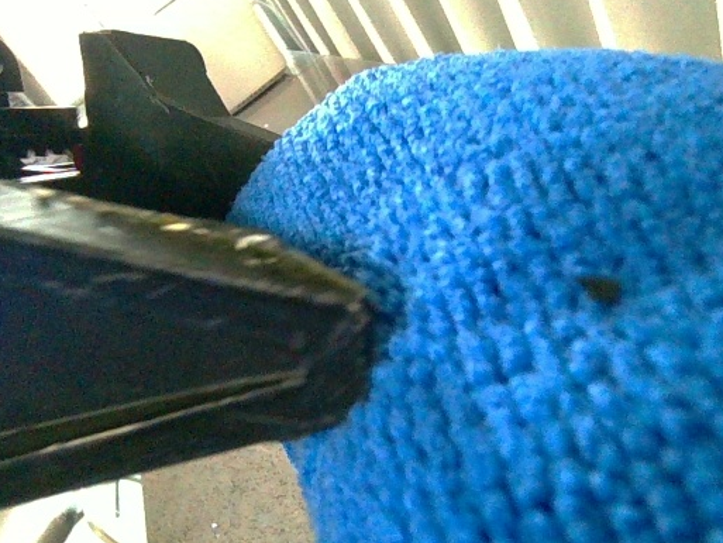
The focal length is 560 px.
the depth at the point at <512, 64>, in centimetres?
7.9cm.
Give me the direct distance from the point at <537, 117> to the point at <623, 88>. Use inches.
0.5in.
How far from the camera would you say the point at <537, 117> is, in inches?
2.8in.
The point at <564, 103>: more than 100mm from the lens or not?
No.
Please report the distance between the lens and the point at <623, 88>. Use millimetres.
71mm.
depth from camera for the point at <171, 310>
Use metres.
0.061m.
